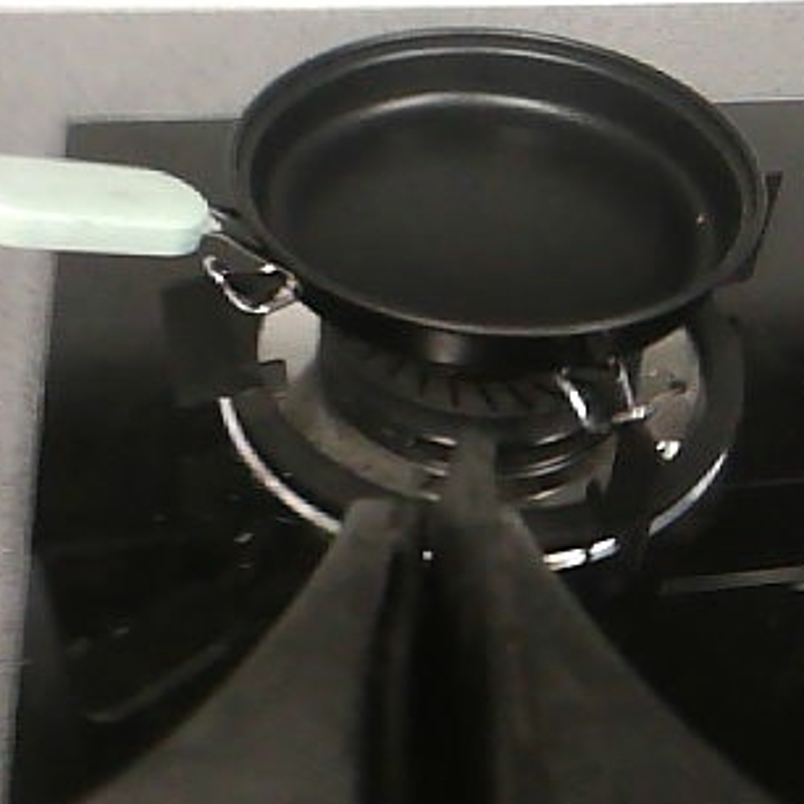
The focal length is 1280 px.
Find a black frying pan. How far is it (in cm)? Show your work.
Position in the image: (482, 201)
Edge pixels: (237, 157), (755, 243)
Apparent size = √((755 - 237)² + (243 - 157)²) = 525 px
Physical size ≈ 15.7 cm
Distance = focal length · physical size / apparent size = 1280 · 15.7 / 525 = 38.3 cm
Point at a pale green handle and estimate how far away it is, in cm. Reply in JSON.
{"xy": [38, 203], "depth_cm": 31.9}
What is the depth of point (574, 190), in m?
0.430
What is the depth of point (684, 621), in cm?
37.8
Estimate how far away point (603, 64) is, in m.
0.449
